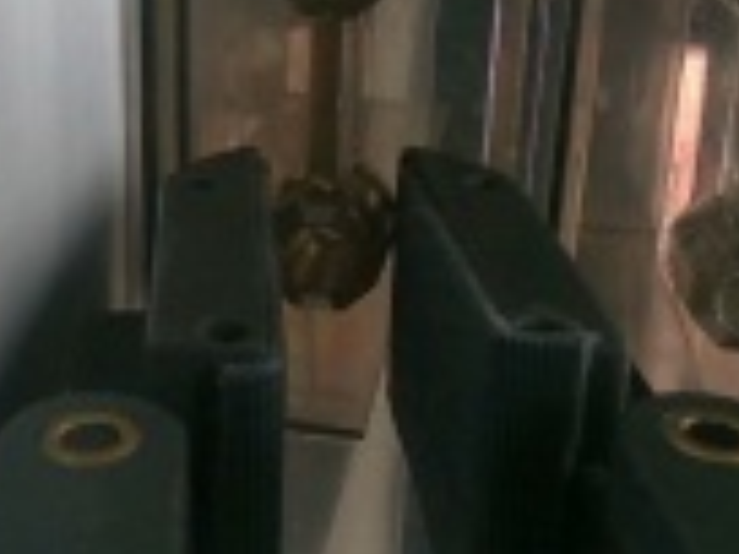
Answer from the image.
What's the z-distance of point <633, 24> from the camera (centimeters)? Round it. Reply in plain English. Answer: In this image, the depth of point <633, 24> is roughly 9 centimeters.
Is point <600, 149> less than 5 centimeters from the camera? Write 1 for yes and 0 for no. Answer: 0
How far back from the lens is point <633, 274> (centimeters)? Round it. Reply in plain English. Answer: From the lens, point <633, 274> is about 10 centimeters away.
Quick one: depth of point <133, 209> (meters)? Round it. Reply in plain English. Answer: Point <133, 209> lies at roughly 0.10 meters from the camera.
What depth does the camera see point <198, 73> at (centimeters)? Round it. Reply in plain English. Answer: From the viewpoint of this photo, point <198, 73> is 9 centimeters away.
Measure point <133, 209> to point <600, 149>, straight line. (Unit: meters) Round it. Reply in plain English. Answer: Point <600, 149> lies at a distance from point <133, 209> of about 0.04 meters.
